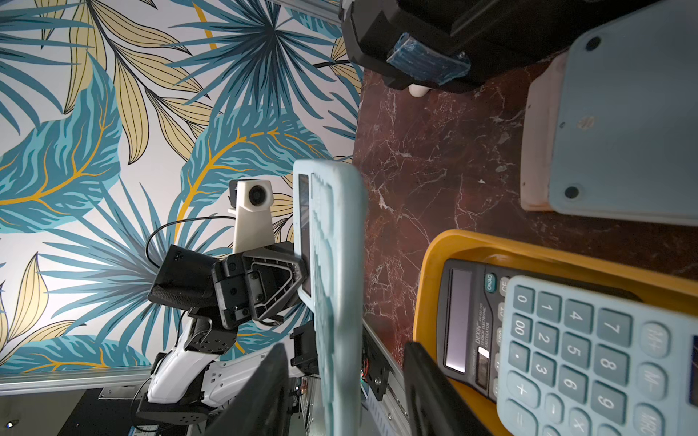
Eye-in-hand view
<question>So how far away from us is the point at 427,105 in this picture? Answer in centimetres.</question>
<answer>It's about 41.1 cm away.</answer>
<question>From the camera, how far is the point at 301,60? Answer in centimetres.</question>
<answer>Around 71.5 cm.</answer>
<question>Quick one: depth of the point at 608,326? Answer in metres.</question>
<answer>Approximately 0.154 m.</answer>
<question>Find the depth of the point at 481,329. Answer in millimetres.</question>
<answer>Estimated at 241 mm.</answer>
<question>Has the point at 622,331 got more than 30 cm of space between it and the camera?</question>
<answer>no</answer>
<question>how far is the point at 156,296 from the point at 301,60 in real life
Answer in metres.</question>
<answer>Roughly 0.674 m.</answer>
